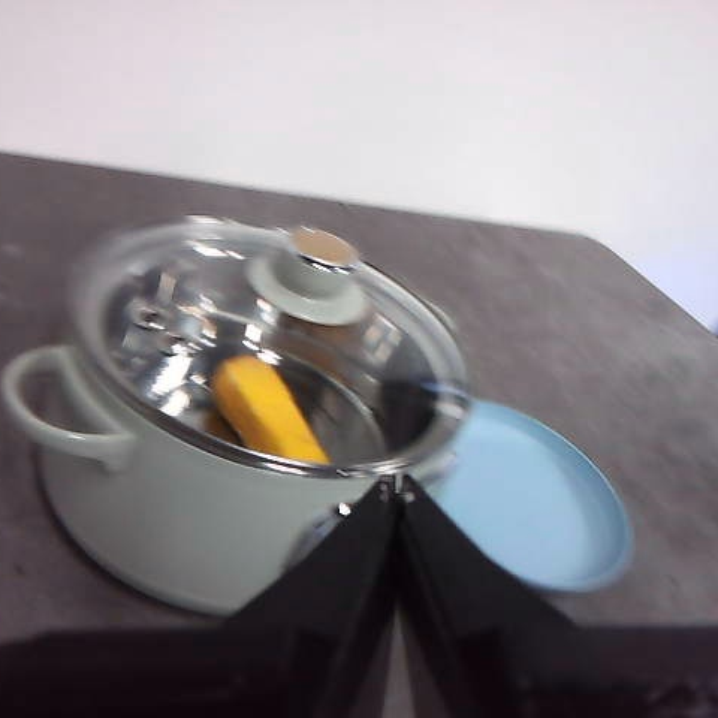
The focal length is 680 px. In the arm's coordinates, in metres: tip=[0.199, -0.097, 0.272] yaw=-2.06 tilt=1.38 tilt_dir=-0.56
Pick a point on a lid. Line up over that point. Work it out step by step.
Lid: at (156, 313)
Going straight down, the gripper lands: below the image
Gap right in the image ≈ -0.101 m
Gap up in the image ≈ 0.267 m
Image right, in the arm's axes = (cos(yaw), sin(yaw)) = (cos(-2.06), sin(-2.06)) = (-0.470, -0.883)
Image up, in the arm's axes = (-sin(yaw), cos(yaw)) = (0.883, -0.470)
Move = gap right * image right + gap up * image up = -0.101 * (-0.470, -0.883) + 0.267 * (0.883, -0.470) = (0.283, -0.036) m
Goal = tip + move = (0.199, -0.097) + (0.283, -0.036) = (0.482, -0.133) m
Length of the move = sqrt(0.283^2 + (-0.036)^2) = 0.285 m
Lined up already (within 0.02 m)? 0.285 >= 0.02, so no
